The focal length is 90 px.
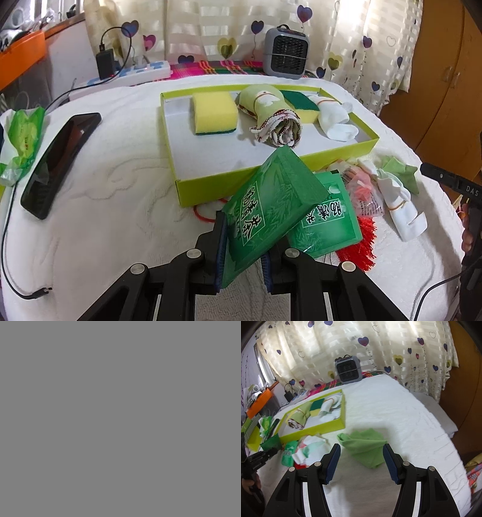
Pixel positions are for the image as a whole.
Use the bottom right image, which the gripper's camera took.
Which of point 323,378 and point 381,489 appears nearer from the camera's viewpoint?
point 381,489

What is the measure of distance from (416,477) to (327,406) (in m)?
0.234

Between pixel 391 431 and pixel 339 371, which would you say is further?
pixel 339 371

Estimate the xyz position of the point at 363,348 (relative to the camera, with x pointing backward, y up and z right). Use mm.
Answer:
(-411, 431, 16)

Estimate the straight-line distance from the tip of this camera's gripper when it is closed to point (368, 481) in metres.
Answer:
0.057

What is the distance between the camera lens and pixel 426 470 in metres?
0.061

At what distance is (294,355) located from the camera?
0.324m

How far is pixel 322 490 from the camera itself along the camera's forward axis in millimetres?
47

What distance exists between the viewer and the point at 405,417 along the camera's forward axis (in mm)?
196

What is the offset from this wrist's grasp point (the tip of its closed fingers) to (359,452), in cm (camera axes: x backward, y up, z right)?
(-2.3, -1.5, -0.4)

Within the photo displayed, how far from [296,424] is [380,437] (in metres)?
0.230

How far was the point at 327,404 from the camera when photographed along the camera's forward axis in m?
0.232

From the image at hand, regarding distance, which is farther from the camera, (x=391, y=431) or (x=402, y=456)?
(x=391, y=431)

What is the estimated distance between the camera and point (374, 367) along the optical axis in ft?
1.701

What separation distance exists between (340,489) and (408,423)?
0.602 feet

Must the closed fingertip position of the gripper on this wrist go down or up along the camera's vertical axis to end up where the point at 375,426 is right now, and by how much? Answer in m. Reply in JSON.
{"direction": "up", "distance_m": 0.027}

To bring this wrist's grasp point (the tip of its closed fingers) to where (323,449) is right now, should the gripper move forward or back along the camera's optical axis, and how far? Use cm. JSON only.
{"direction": "forward", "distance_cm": 2.9}

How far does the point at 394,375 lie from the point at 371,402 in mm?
419

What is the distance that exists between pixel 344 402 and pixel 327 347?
0.399 meters

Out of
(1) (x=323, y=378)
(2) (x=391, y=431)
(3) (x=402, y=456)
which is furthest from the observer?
(1) (x=323, y=378)

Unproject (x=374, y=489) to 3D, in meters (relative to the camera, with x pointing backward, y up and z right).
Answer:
(-0.111, -0.102, 0.020)

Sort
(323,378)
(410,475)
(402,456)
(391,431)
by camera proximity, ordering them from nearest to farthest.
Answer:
(410,475), (402,456), (391,431), (323,378)

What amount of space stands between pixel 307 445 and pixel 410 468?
0.171 meters

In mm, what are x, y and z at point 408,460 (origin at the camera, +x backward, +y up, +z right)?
(-130, -64, 79)

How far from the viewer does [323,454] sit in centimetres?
15.3

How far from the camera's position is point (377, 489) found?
11.0cm

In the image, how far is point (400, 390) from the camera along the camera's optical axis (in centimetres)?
28.0
